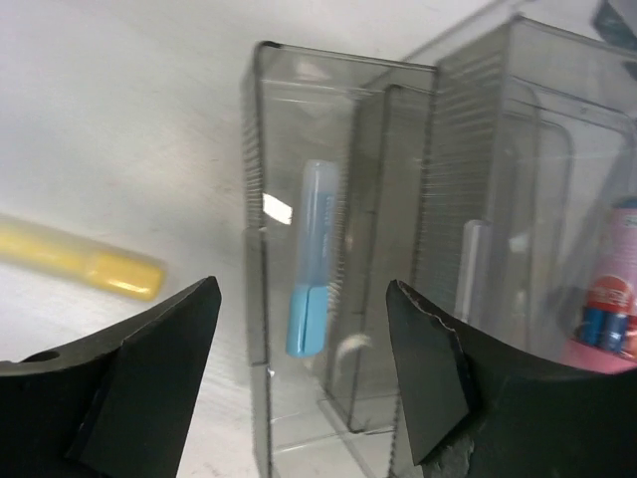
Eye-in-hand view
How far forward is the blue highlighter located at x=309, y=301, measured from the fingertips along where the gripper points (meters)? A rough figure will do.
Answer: ~0.05 m
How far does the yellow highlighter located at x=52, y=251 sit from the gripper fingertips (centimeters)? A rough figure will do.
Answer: ~20 cm
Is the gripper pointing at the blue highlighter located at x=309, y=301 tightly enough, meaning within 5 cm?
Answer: Nope
